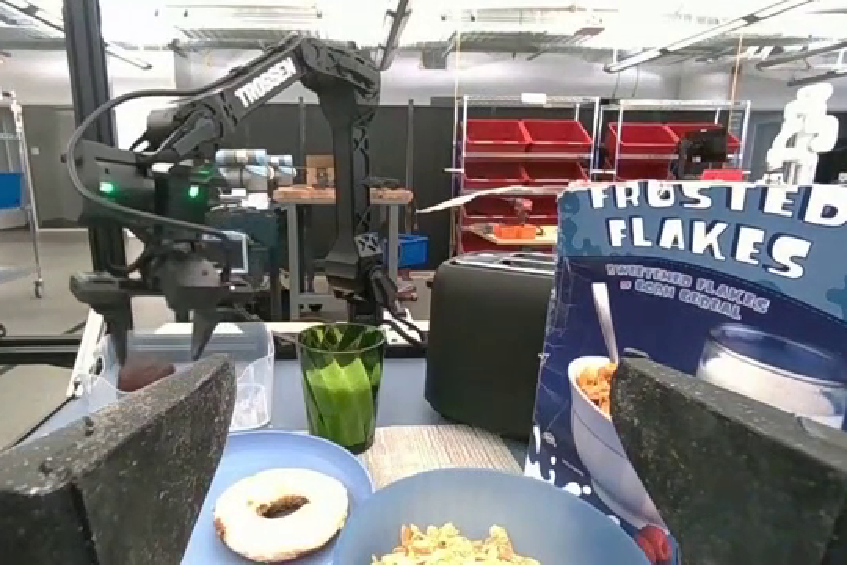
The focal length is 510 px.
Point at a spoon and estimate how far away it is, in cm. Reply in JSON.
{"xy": [598, 287], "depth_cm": 33.1}
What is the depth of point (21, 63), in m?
4.66
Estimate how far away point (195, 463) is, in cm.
8.8
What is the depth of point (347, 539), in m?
0.30
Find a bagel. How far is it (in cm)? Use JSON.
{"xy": [281, 509], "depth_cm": 38.1}
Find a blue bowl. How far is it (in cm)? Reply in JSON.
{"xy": [560, 531], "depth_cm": 32.8}
